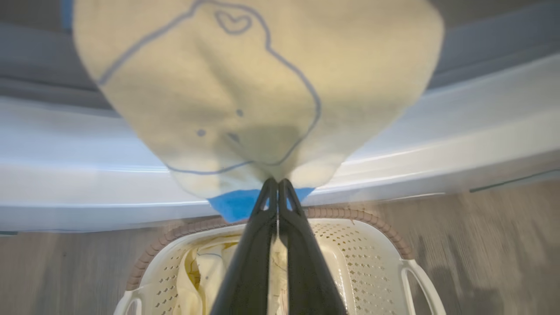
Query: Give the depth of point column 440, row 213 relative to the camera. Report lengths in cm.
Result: roughly 40.5 centimeters
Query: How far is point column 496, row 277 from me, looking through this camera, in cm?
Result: roughly 37.7 centimeters
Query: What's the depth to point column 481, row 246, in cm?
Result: roughly 39.4 centimeters
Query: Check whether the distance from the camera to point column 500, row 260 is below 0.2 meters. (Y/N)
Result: N
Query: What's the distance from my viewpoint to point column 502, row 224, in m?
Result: roughly 0.415 meters
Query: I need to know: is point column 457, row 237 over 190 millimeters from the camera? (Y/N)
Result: Y
